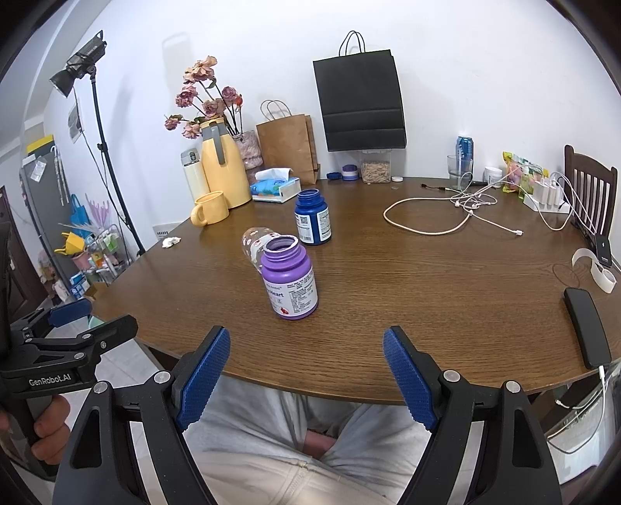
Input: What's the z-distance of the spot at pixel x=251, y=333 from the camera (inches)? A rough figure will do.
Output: 12 in or so.
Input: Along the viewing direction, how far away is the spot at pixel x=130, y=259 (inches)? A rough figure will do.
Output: About 64 in from the camera.
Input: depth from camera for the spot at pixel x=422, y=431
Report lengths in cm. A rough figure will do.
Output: 24 cm.
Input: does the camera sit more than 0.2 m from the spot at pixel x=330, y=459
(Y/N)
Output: Y
